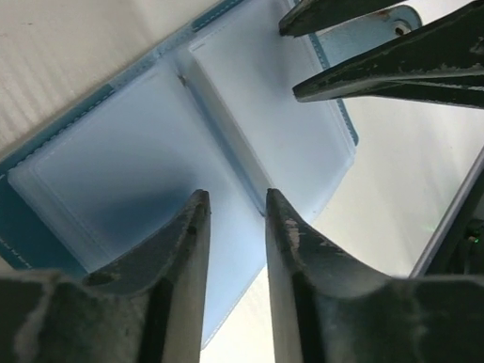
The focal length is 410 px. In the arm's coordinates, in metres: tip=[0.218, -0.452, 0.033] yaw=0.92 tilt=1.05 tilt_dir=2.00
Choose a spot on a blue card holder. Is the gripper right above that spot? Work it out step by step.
Blue card holder: at (195, 123)
Spot straight below the gripper: (202, 193)
Gap right in the picture: about -0.008 m
Gap up in the picture: about 0.028 m
Picture right, in the arm's axes = (cos(yaw), sin(yaw)) = (cos(0.92), sin(0.92)) = (0.606, 0.796)
Picture up, in the arm's axes = (-sin(yaw), cos(yaw)) = (-0.796, 0.606)
Move = gap right * picture right + gap up * picture up = -0.008 * (0.606, 0.796) + 0.028 * (-0.796, 0.606) = (-0.027, 0.011) m
Goal = tip + move = (0.218, -0.452) + (-0.027, 0.011) = (0.191, -0.441) m
Length of the move = sqrt((-0.027)^2 + 0.011^2) = 0.029 m
Lined up (within 0.02 m)? 0.029 >= 0.02, so no
